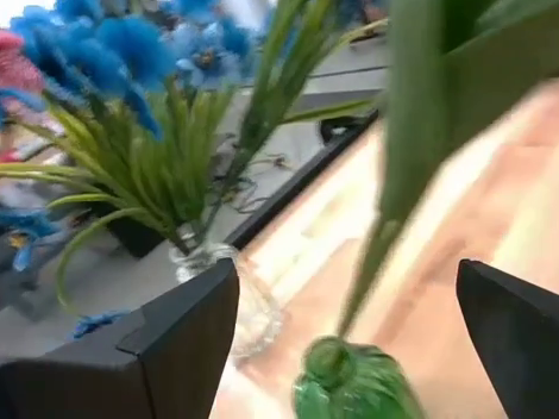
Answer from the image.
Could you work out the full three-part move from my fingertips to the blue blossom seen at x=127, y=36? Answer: 9.1 centimetres left, 6.9 centimetres up, 8.4 centimetres forward.
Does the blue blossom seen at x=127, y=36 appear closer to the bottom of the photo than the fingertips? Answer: No.
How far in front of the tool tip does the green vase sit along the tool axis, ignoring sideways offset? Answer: 6.3 centimetres.
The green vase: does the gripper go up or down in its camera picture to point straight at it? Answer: Down.
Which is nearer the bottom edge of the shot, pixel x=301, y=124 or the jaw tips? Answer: The jaw tips.
